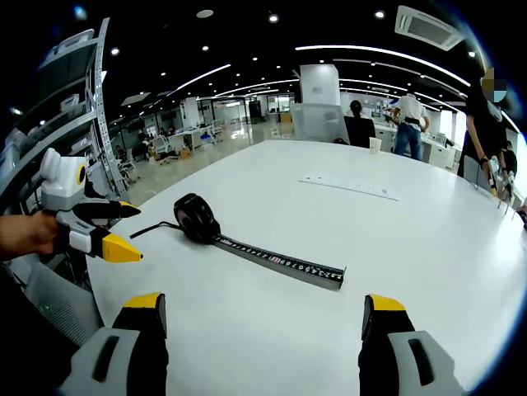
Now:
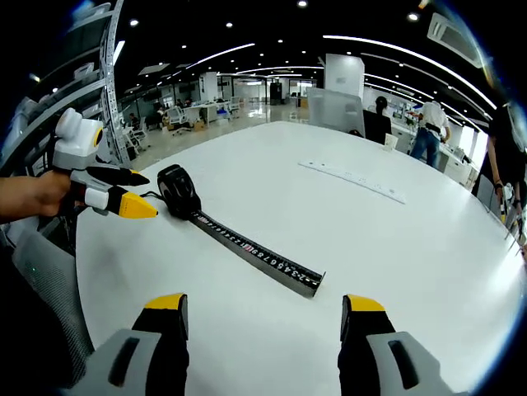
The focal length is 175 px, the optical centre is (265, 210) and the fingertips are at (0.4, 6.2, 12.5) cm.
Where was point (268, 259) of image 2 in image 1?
[296, 265]
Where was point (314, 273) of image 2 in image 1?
[336, 269]
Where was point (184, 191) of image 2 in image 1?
[206, 218]
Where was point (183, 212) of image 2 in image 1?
[204, 237]
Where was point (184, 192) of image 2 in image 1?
[205, 218]
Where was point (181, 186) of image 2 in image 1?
[202, 213]
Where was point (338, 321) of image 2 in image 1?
[361, 317]
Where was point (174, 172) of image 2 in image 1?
[193, 201]
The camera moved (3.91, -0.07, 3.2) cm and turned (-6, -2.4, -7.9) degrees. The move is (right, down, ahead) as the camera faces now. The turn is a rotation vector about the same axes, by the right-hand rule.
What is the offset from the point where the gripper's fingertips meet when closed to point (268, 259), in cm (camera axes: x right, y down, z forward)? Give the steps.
In image 1: (296, 265)
Lens distortion: small
With the camera's turn undone = (296, 265) rotated by (6, 2.4, 7.9) degrees = (296, 250)
Parallax in x = 296 - 268 = 28 px
Pixels from centre = 296 - 265 = 31 px
Depth = (focal length * move right - pixels from centre * move ahead) / parallax = (175 * 3.91 - 31 * 3.2) / 28 = (684.25 - 99.2) / 28 = 585.05 / 28 = 20.9 cm
Right of the camera ~ 0.4 cm
Down from the camera ~ 6.0 cm
From the fingertips = (right, down, depth) - fingertips = (0.4, 6.0, 20.9) - (0.4, 6.2, 12.5) = (0.0, -0.2, 8.4) cm
Would closing now pinch that exact spot? no
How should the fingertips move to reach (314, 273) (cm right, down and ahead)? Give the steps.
In image 1: (336, 269)
Lens distortion: too large to triangulate
Estimated depth ~ 18.4 cm
Right of the camera ~ 5.5 cm
Down from the camera ~ 7.1 cm
From the fingertips = (right, down, depth) - fingertips = (5.5, 7.1, 18.4) - (0.4, 6.2, 12.5) = (5.1, 0.9, 5.9) cm
Would closing now pinch that exact spot? no
